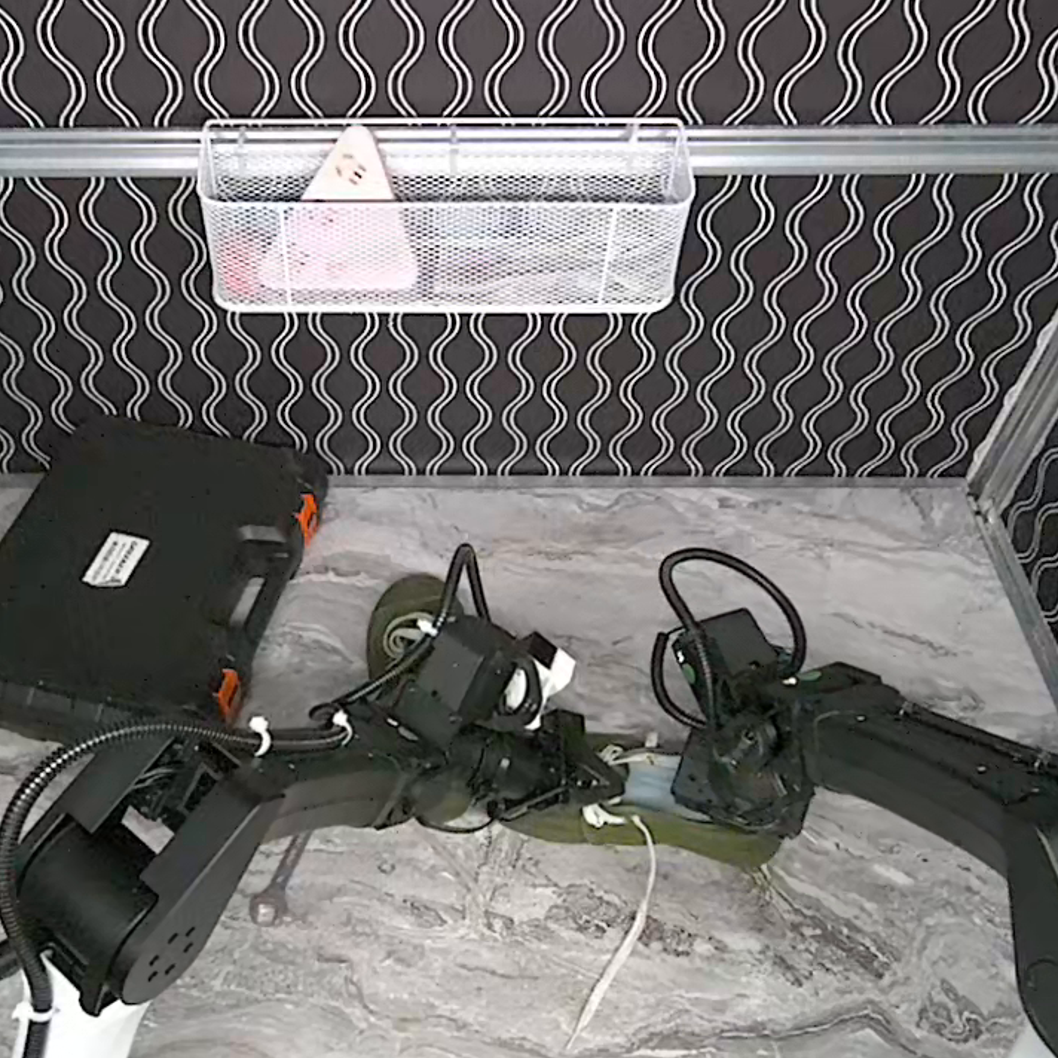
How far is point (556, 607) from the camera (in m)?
1.127
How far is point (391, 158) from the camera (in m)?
0.936
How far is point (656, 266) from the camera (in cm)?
91.7
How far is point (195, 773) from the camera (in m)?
0.586
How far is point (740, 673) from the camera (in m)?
0.778
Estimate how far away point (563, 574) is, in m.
1.153
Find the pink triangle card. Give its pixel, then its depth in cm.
(346, 232), 88.1 cm
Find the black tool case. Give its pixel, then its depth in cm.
(118, 529), 108.9 cm
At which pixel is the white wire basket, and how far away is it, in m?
(302, 216), 0.911 m
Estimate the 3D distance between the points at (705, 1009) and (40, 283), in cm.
89.2
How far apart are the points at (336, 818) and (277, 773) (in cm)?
10.3
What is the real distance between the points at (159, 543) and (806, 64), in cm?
71.2
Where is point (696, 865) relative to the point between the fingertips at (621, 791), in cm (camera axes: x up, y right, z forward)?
-7.0, 7.1, 3.7
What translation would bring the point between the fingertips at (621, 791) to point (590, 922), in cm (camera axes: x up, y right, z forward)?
-10.9, -2.5, 0.4
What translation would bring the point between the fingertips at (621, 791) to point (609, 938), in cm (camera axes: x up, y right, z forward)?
-11.9, -1.1, -0.9
